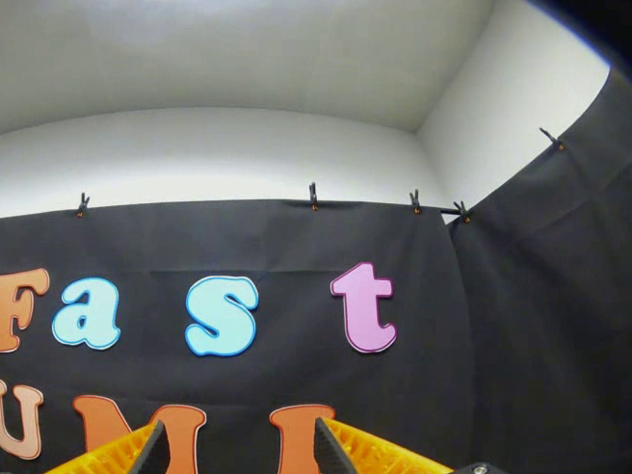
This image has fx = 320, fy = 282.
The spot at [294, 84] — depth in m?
1.97 m
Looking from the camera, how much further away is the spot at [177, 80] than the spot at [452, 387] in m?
1.08 m
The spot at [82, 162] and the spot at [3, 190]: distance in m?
0.63 m
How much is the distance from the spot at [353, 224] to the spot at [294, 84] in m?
1.63 m
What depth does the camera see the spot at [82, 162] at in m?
1.50 m
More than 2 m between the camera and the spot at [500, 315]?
No
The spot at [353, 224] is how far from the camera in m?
0.88 m
